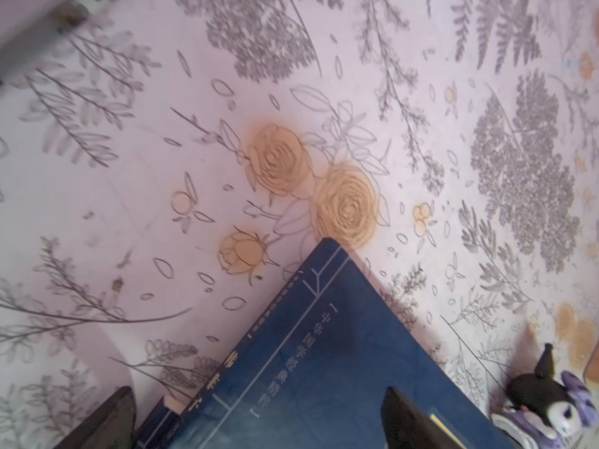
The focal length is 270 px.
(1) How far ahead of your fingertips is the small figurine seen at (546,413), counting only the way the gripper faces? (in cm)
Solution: Around 4.4 cm forward.
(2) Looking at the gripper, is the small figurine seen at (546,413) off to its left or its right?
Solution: It's right for the small figurine seen at (546,413).
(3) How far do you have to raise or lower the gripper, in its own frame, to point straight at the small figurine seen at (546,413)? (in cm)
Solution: Move 7.4 cm down.
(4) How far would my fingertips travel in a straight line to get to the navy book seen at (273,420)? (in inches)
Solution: Close to 0.4 in.
